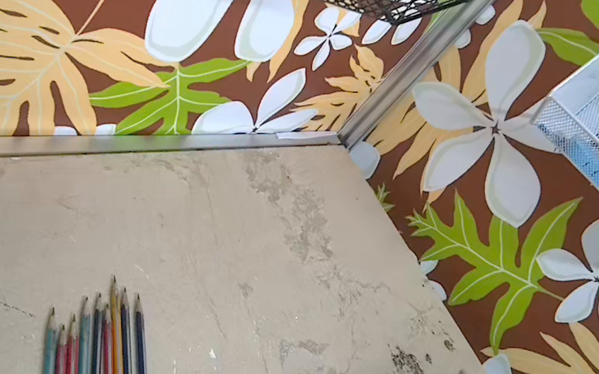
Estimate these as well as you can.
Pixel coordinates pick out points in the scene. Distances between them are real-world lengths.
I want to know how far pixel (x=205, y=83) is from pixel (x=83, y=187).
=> Around 18.9 centimeters.
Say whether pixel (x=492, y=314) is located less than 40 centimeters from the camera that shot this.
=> no
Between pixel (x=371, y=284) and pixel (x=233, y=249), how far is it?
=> Best guess: 21.3 centimeters.
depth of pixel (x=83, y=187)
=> 45.4 centimeters from the camera.
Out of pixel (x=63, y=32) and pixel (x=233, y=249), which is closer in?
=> Pixel (x=63, y=32), it seems.
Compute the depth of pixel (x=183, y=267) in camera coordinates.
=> 46.9 centimeters, roughly.
